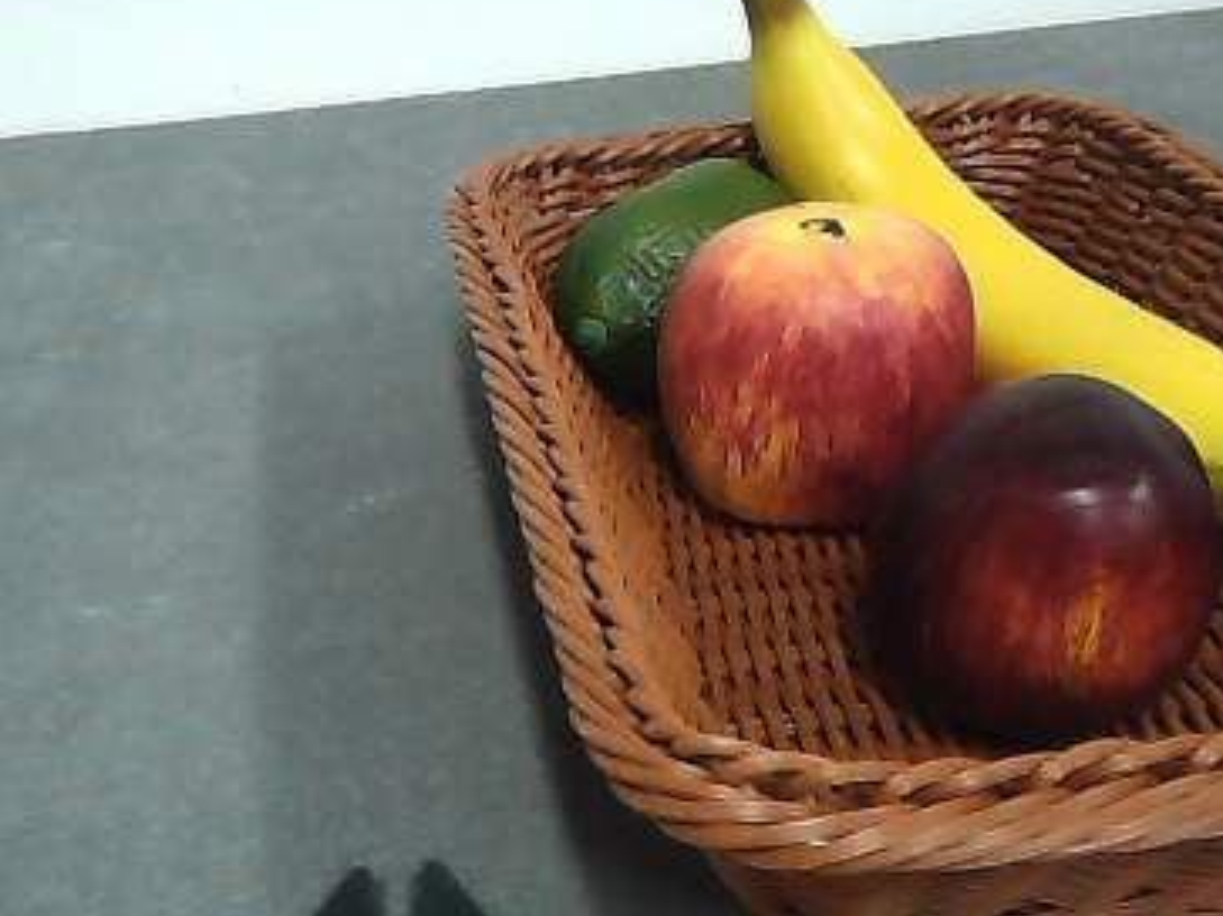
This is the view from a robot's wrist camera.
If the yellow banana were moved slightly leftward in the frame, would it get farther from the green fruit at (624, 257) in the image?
no
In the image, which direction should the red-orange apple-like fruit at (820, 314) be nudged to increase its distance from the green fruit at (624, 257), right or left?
right
